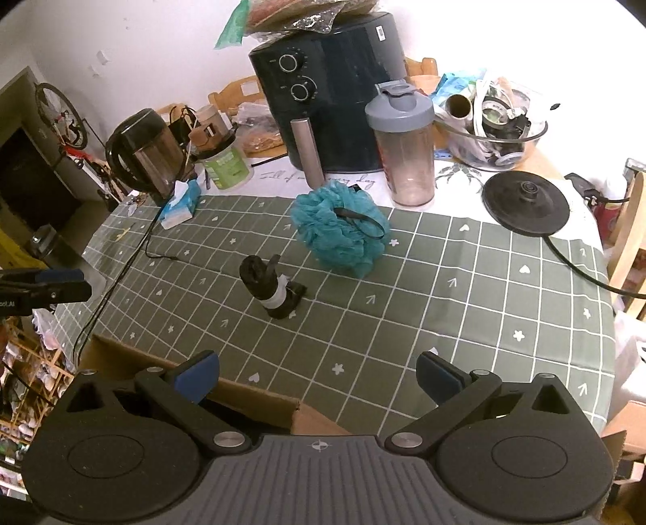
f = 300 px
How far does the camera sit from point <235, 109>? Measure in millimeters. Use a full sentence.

In camera coordinates, point <235, 109> has a depth of 789 millimeters.

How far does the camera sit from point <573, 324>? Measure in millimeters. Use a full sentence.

In camera coordinates, point <573, 324> has a depth of 253 millimeters.

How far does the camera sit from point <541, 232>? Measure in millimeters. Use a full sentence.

In camera coordinates, point <541, 232> has a depth of 325 millimeters.

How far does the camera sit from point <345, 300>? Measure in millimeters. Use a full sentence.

In camera coordinates, point <345, 300> has a depth of 373 millimeters.

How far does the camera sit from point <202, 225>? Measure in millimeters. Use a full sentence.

In camera coordinates, point <202, 225> has a depth of 581 millimeters.

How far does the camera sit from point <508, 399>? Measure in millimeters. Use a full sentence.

In camera coordinates, point <508, 399> has a depth of 76 millimeters.

